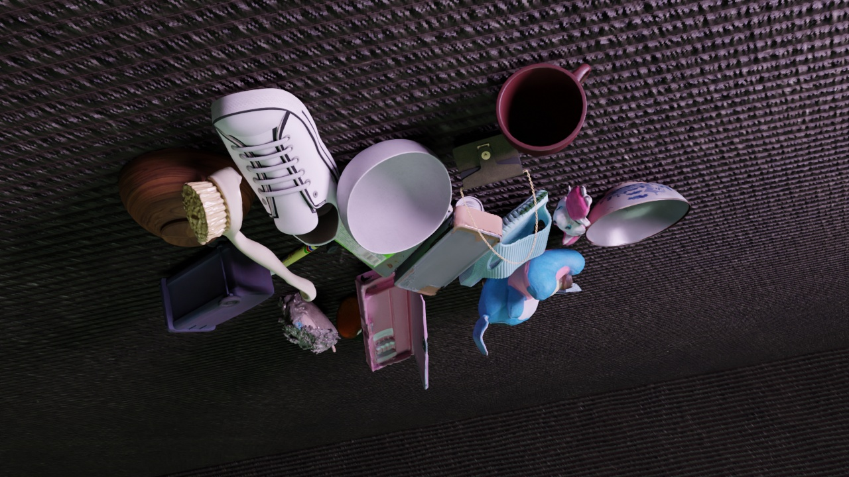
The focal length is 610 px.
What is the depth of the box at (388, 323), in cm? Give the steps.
Opposite edges: (357, 276), (425, 389)
Actual size parallel to the image plane: about 22.2 cm
Apparent size = sqrt((425 - 357)^2 + (389 - 276)^2) = 132 px
Depth = focal length * actual size / apparent size = 610 * 22.2 / 132 = 102.6 cm
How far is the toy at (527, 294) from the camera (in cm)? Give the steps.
Opposite edges: (472, 334), (583, 256)
Actual size parallel to the image plane: about 22.1 cm
Apparent size = sqrt((583 - 472)^2 + (334 - 256)^2) = 136 px
Depth = focal length * actual size / apparent size = 610 * 22.1 / 136 = 99.1 cm
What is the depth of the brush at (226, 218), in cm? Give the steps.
Opposite edges: (220, 169), (310, 302)
Actual size parallel to the image plane: about 18.4 cm
Apparent size = sqrt((310 - 220)^2 + (302 - 169)^2) = 161 px
Depth = focal length * actual size / apparent size = 610 * 18.4 / 161 = 69.7 cm
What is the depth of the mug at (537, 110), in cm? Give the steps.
Opposite edges: (495, 109), (587, 109)
Actual size parallel to the image plane: about 9.4 cm
Apparent size = 587 - 495 = 92 px
Depth = focal length * actual size / apparent size = 610 * 9.4 / 92 = 62.3 cm
